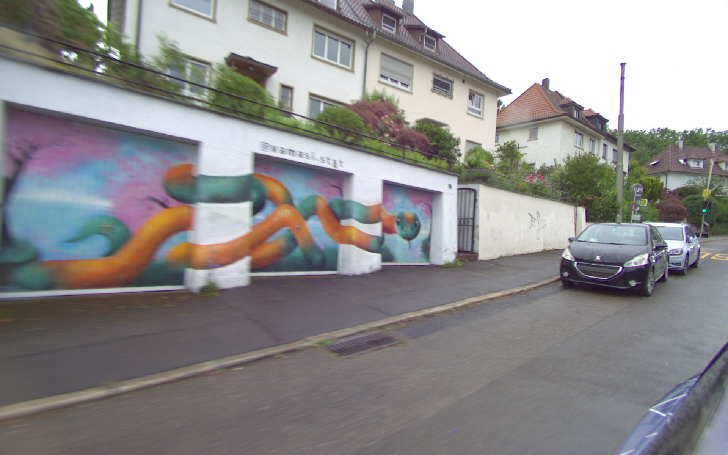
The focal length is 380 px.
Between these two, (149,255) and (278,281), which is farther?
(278,281)

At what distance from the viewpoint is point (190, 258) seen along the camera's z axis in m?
6.34

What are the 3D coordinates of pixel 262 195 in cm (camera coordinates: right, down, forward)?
(-184, -52, 714)

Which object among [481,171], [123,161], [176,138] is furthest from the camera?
[481,171]

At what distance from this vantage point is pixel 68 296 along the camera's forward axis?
5.18m

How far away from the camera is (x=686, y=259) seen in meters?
10.6

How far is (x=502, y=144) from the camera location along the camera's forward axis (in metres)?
32.8

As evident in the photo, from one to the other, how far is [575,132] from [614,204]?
1188 centimetres

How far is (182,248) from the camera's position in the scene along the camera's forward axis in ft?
20.5

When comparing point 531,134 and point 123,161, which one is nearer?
point 123,161

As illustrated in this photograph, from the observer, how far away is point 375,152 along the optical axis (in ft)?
28.4

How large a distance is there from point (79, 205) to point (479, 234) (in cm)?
987

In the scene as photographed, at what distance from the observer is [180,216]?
6.21 meters

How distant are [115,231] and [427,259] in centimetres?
741

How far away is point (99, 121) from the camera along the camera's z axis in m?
5.36

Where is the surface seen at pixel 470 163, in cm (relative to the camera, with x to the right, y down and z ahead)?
(389, -201, 1311)

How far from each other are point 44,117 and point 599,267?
32.5 feet

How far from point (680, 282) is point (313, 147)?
30.9ft

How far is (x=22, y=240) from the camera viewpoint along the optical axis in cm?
494

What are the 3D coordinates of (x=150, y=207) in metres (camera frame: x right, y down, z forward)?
(-3.27, -0.23, 5.90)

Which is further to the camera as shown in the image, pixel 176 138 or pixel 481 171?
pixel 481 171

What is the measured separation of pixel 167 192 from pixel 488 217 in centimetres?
927

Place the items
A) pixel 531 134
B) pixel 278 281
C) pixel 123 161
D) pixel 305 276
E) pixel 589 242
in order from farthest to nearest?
pixel 531 134
pixel 589 242
pixel 305 276
pixel 278 281
pixel 123 161
